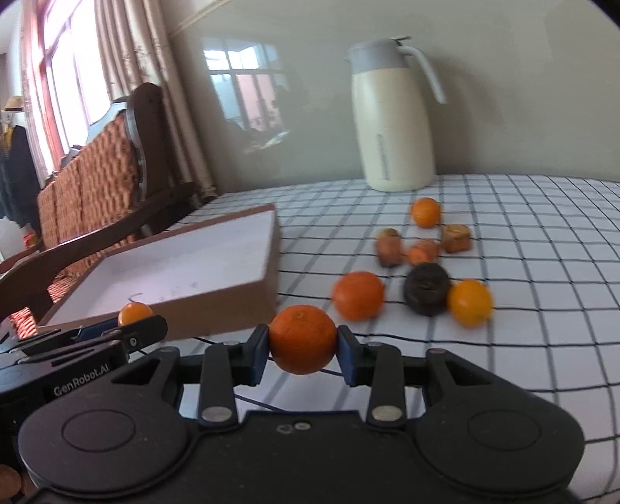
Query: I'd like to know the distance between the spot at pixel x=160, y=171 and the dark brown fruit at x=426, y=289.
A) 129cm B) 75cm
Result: B)
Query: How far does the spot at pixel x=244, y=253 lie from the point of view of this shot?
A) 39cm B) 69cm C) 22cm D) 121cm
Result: A)
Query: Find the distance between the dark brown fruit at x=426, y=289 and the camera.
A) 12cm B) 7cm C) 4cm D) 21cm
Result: D)
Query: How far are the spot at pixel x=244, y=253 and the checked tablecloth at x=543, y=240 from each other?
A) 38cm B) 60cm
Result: A)
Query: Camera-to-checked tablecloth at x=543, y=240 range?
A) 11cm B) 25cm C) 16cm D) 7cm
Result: B)
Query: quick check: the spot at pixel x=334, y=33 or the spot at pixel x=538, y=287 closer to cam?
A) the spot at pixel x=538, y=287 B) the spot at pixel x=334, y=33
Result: A)
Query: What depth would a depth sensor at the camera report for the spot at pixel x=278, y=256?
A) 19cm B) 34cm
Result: B)
